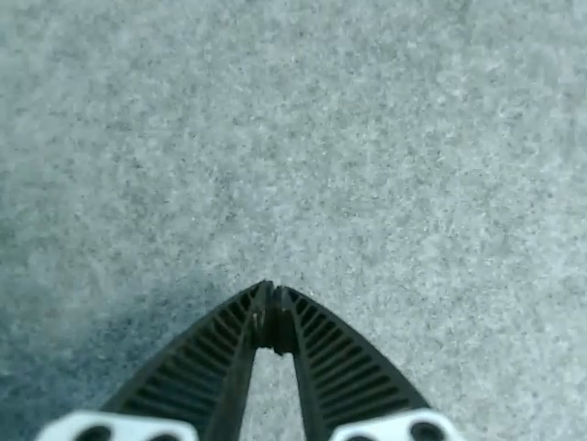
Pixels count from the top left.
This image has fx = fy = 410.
Along the viewing direction, how far away is the spot at pixel (226, 240)?
Answer: 14.7 centimeters
Along the viewing direction, how far away is the spot at pixel (168, 220)?
Answer: 14.8 centimeters
Along the viewing direction, how far away is the spot at pixel (127, 331)?
Answer: 14.0 centimeters
